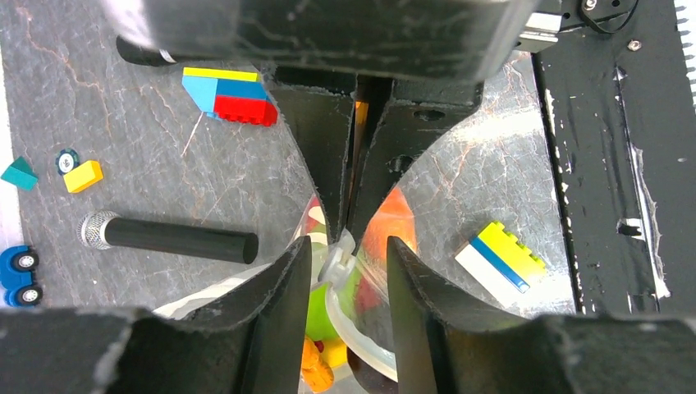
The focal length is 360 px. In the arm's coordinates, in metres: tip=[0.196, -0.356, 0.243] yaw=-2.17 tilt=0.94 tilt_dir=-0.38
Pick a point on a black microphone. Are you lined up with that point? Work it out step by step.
Black microphone: at (107, 230)
Where the gripper would land if lowered straight down: (351, 241)
Offset right in the image ≈ -0.358 m
Offset up in the image ≈ -0.011 m (measured in the arm's xy plane; from this camera angle, the point appears above the landing spot)
Image right, in the arm's axes = (cos(yaw), sin(yaw)) = (cos(-2.17), sin(-2.17)) = (-0.564, -0.826)
Image up, in the arm's axes = (-sin(yaw), cos(yaw)) = (0.826, -0.564)
Move = offset right × image right + offset up × image up = -0.358 × (-0.564, -0.826) + (-0.011) × (0.826, -0.564) = (0.193, 0.302) m
New position = tip + move = (0.196, -0.356) + (0.193, 0.302) = (0.389, -0.054) m
Distance to move = √(0.193² + 0.302²) = 0.358 m
Lined up (within 0.02 m)? 0.358 ≥ 0.02, so no
